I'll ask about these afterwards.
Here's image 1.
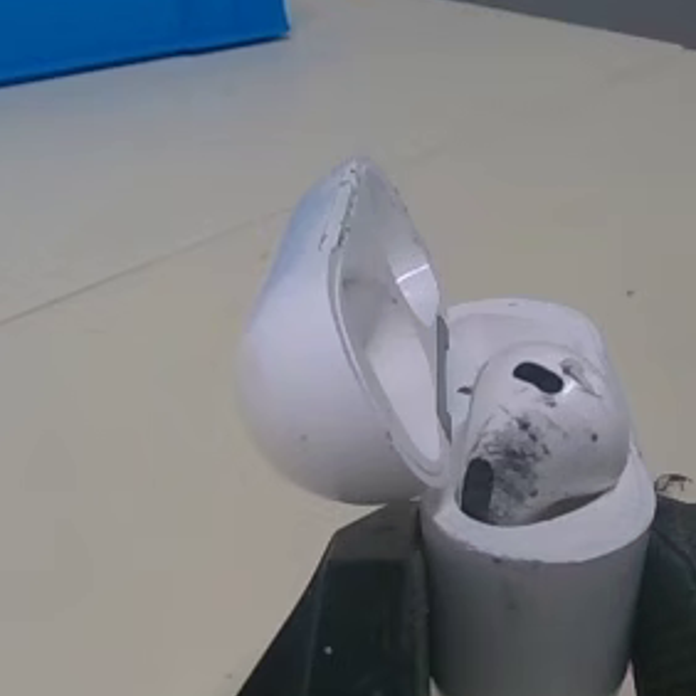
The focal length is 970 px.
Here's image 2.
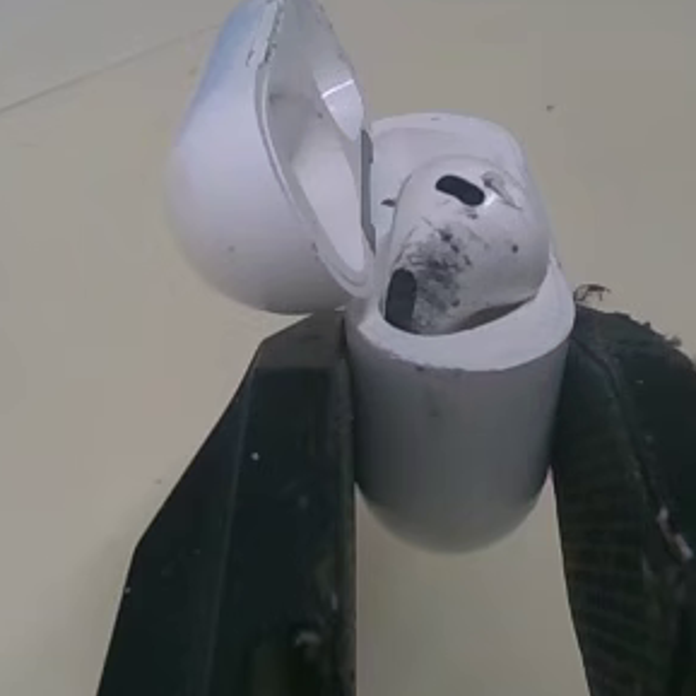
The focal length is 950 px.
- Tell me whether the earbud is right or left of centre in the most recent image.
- right
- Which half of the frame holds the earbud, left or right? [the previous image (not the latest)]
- right
